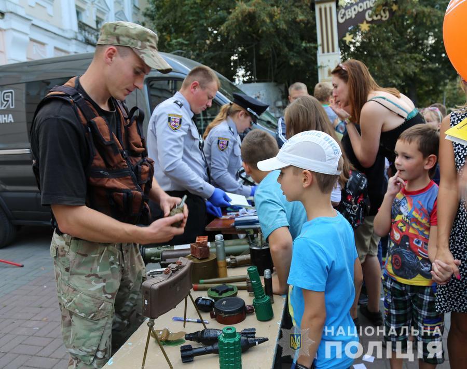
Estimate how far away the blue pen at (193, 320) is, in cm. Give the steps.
Edges: (172, 318), (209, 322)
True size parallel to the image plane ~ 18.1 cm
Apparent size = sqrt((209 - 172)**2 + (322 - 318)**2) = 37 px
Focal length ~ 380 px
Depth = focal length * true size / apparent size = 380 * 18.1 / 37 = 185.9 cm
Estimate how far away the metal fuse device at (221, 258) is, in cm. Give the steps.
Edges: (218, 234), (223, 277)
True size parallel to the image plane ~ 25.6 cm
Apparent size = sqrt((223 - 218)**2 + (277 - 234)**2) = 43 px
Depth = focal length * true size / apparent size = 380 * 25.6 / 43 = 226.2 cm
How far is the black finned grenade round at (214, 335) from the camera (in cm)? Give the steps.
Edges: (184, 337), (255, 336)
True size parallel to the image plane ~ 30.1 cm
Apparent size = sqrt((255 - 184)**2 + (337 - 336)**2) = 71 px
Depth = focal length * true size / apparent size = 380 * 30.1 / 71 = 161.1 cm
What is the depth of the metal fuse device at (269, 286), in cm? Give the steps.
Edges: (269, 269), (271, 303)
True size parallel to the image plane ~ 17.3 cm
Apparent size = sqrt((271 - 269)**2 + (303 - 269)**2) = 34 px
Depth = focal length * true size / apparent size = 380 * 17.3 / 34 = 193.4 cm
